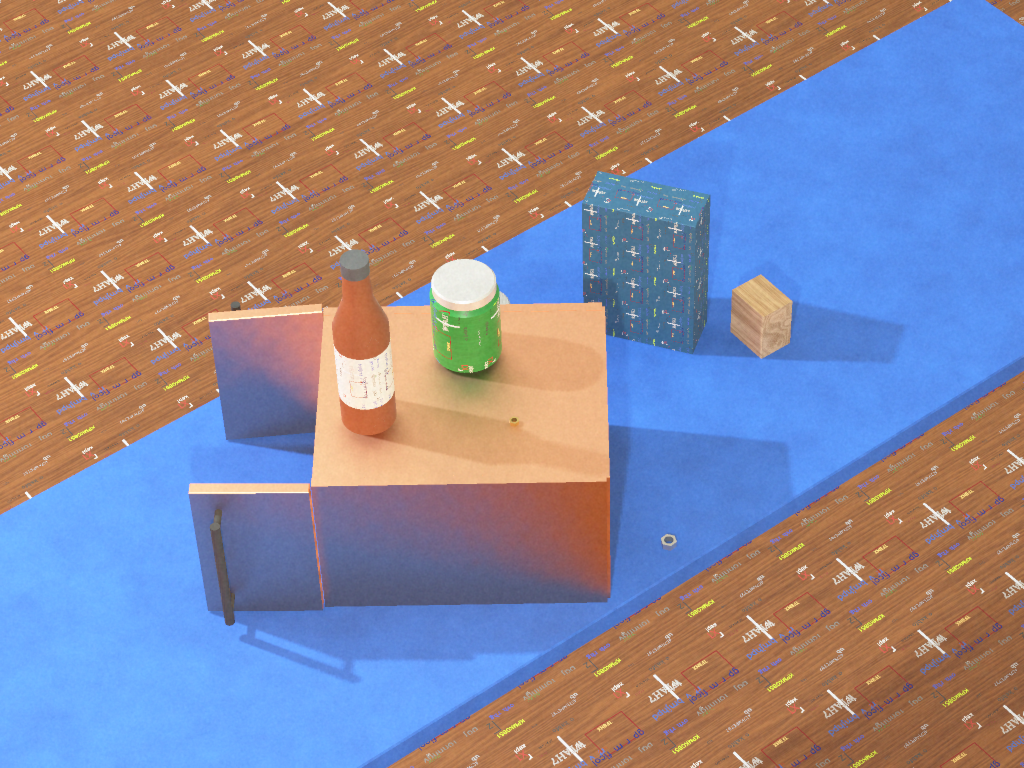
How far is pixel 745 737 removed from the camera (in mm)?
3935

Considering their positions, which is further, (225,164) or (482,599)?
(225,164)

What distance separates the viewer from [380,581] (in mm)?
3074

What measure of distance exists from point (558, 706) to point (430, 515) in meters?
1.049

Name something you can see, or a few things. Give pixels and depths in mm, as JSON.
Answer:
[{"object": "jar", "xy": [465, 316], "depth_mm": 3006}, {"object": "bottle", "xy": [362, 351], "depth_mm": 2922}]

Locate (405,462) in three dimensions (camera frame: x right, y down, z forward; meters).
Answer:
(-0.113, 0.084, 2.984)

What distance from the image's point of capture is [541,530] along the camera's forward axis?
9.882ft

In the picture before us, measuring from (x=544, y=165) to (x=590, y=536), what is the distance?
6.093 feet

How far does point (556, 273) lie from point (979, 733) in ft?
3.223

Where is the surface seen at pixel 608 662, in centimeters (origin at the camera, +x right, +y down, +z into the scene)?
(13.9, 40.1, 403.6)

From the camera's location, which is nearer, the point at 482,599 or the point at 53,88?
the point at 482,599

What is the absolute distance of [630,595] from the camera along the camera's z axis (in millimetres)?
3104

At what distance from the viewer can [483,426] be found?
3.018m

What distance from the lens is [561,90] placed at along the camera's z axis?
4.934m

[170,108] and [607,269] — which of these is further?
[170,108]

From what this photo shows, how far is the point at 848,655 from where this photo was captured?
4032 millimetres

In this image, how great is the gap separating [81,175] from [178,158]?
0.168 metres

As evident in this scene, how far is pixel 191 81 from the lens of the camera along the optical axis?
16.342ft
